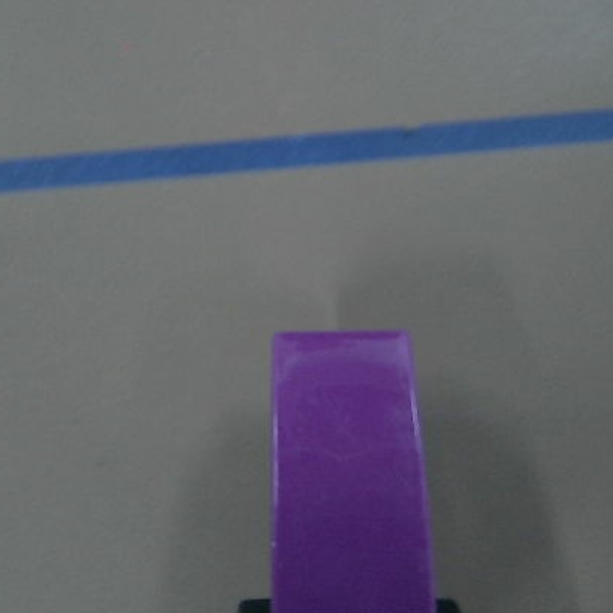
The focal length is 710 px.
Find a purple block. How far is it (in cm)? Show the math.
Position in the image: (351, 522)
Endpoints: (273, 476), (424, 476)
Size in pixels = 424 - 273 = 151 px
True size ≈ 3.0 cm
Depth = focal length * true size / size in pixels = 710 * 3.0 / 151 = 14.1 cm
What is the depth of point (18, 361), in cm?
21.9
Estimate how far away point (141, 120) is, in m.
0.238
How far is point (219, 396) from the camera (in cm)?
21.6
